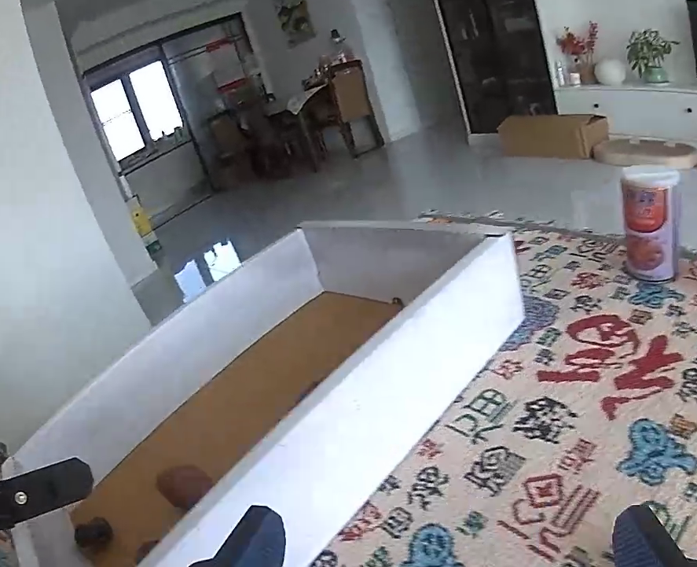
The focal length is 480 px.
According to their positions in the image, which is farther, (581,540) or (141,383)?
(141,383)

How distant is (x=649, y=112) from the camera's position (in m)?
2.266

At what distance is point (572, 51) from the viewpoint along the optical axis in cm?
258.0

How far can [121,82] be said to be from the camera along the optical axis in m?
4.745

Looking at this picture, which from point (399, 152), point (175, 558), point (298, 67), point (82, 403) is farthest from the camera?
point (298, 67)

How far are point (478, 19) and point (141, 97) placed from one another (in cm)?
377.2

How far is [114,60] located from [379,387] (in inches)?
226.03

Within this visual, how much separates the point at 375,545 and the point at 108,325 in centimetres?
194.6

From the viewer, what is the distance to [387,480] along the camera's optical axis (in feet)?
1.074

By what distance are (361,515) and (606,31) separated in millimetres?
3068

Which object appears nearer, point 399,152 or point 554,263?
point 554,263

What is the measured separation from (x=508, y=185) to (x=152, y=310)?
2049 millimetres

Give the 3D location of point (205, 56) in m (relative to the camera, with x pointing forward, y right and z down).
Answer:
(5.204, -1.789, -2.747)

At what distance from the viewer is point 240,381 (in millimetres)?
512

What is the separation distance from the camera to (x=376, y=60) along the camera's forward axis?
162.96 inches

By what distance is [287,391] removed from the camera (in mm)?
466

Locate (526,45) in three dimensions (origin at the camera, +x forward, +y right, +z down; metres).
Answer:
(2.739, 1.042, -1.600)

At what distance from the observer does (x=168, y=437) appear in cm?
47.2

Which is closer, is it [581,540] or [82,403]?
[581,540]

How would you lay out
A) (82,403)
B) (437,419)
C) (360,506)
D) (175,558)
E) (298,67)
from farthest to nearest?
(298,67), (82,403), (437,419), (360,506), (175,558)

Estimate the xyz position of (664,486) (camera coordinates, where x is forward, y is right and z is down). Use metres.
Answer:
(0.234, 0.193, 0.120)

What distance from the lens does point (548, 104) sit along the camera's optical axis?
111.35 inches

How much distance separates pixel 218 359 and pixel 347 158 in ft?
12.895
